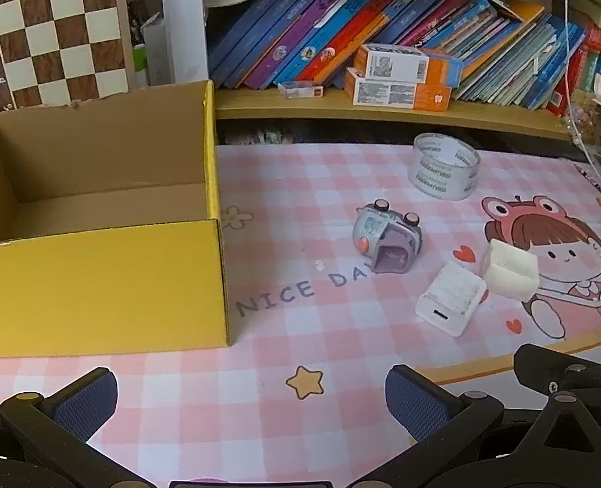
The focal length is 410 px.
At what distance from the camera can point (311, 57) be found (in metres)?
0.54

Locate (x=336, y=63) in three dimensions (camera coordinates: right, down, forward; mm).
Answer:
(54, -246, 528)

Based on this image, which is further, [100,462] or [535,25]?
[535,25]

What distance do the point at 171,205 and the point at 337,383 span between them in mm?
247

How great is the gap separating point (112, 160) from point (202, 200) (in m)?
0.10

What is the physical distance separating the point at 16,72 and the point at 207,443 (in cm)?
37.3

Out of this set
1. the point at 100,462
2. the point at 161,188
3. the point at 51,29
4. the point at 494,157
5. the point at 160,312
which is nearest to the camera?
the point at 100,462

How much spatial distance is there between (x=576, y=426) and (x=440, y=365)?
0.747 ft

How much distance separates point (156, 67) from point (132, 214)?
0.24 metres

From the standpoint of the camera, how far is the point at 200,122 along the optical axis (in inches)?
15.15

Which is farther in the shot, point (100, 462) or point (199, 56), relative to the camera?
point (199, 56)

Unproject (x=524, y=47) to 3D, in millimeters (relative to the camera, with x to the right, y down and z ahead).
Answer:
(375, -323, 553)

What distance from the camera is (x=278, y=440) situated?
9.37 inches

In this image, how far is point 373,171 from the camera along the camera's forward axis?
19.02 inches

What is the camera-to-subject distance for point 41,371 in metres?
0.25

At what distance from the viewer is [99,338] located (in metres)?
0.26

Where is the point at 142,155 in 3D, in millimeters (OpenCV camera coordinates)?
(-159, -93, 395)

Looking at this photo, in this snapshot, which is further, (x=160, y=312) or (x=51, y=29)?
(x=51, y=29)

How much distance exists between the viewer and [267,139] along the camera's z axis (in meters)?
0.58

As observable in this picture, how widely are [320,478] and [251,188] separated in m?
0.30

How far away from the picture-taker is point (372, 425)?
0.821 ft

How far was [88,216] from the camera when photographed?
38.3 centimetres

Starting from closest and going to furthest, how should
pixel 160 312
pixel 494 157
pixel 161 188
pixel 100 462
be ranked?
1. pixel 100 462
2. pixel 160 312
3. pixel 161 188
4. pixel 494 157
